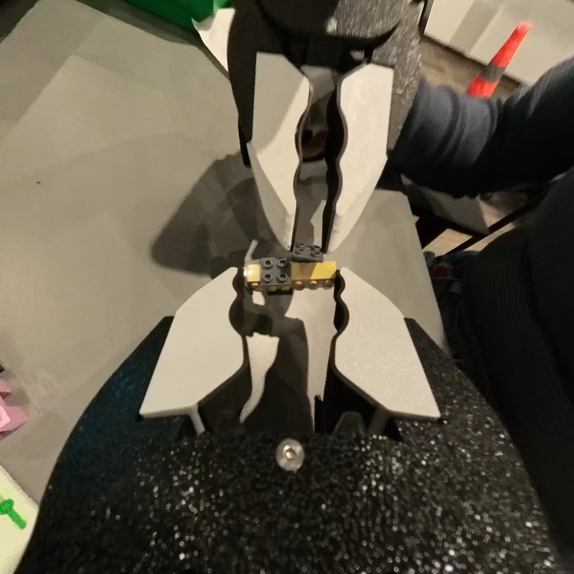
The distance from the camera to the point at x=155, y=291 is 15.7 centimetres.
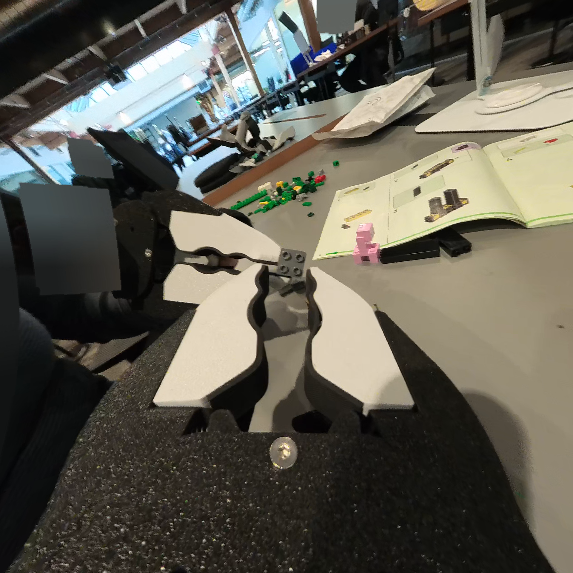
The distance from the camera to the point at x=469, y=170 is 25.6 centimetres.
